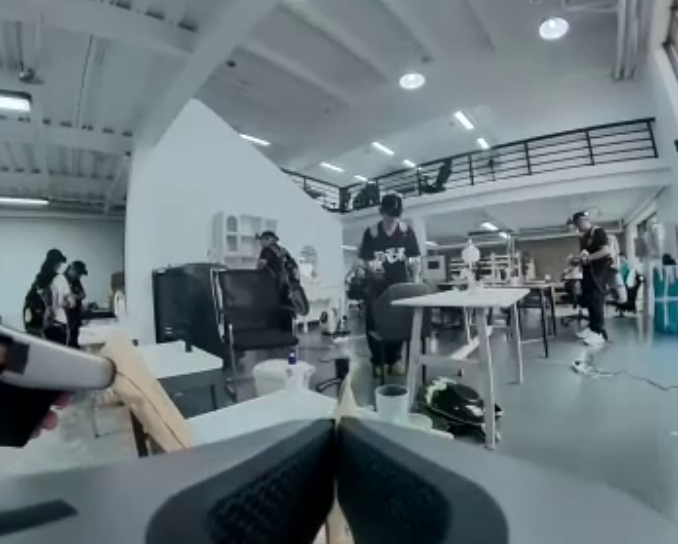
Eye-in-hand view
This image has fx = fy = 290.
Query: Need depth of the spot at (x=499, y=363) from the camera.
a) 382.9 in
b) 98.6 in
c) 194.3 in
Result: b) 98.6 in
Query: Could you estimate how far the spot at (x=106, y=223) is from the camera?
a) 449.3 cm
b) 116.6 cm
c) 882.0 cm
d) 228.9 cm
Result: a) 449.3 cm
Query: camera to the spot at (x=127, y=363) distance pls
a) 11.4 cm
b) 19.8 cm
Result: b) 19.8 cm
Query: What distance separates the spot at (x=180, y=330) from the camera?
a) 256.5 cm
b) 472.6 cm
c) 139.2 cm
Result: a) 256.5 cm
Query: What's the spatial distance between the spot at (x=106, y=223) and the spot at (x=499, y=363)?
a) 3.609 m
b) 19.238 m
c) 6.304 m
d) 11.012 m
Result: c) 6.304 m
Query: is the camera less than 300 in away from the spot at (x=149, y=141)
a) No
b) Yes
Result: b) Yes
